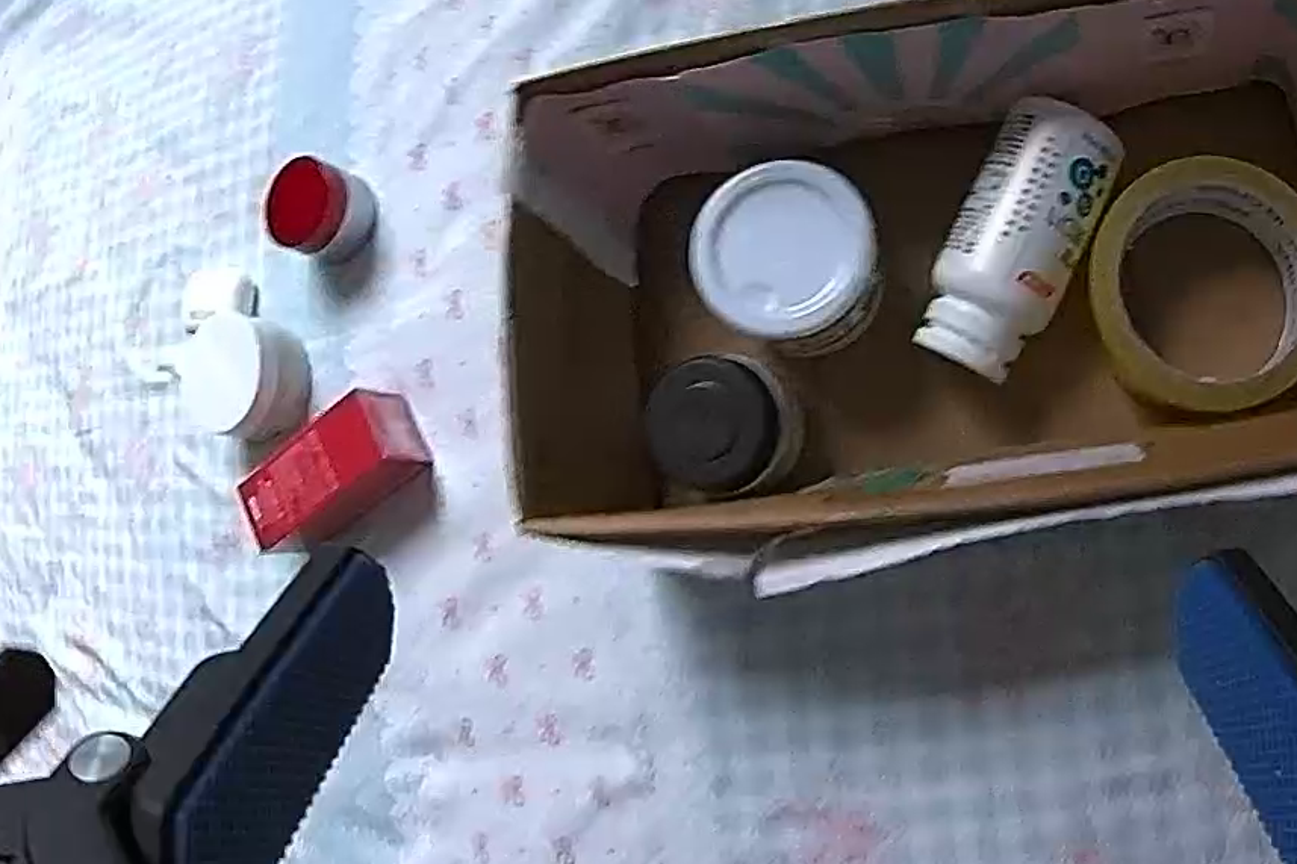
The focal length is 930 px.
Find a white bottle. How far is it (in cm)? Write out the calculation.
Position in the image: (1014, 247)
Endpoints: (959, 363), (1082, 111)
Apparent size = √((1082 - 959)² + (363 - 111)²) = 280 px
Real size ≈ 10.6 cm
Depth = focal length · real size / apparent size = 930 · 10.6 / 280 = 35.2 cm
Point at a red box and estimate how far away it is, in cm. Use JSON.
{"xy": [359, 451], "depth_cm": 40.8}
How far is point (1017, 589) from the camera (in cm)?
34.4
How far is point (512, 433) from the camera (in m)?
0.317
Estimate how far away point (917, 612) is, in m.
0.354
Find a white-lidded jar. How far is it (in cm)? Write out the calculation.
Position in the image: (787, 274)
Endpoints: (691, 270), (874, 248)
Apparent size = √((874 - 691)² + (270 - 248)²) = 184 px
Real size ≈ 7.0 cm
Depth = focal length · real size / apparent size = 930 · 7.0 / 184 = 35.4 cm
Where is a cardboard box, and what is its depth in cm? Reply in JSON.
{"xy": [1249, 55], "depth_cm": 32.3}
